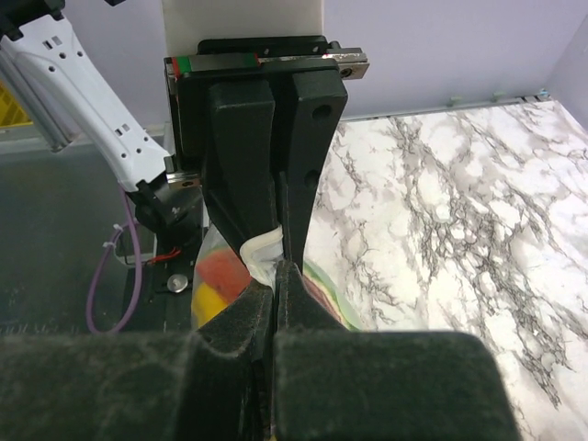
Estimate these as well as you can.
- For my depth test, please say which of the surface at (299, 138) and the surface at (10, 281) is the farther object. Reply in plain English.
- The surface at (10, 281) is more distant.
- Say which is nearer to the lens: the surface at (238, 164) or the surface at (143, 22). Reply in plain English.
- The surface at (238, 164) is nearer the lens.
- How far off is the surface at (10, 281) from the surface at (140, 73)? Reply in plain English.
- The distance is about 0.407 m.
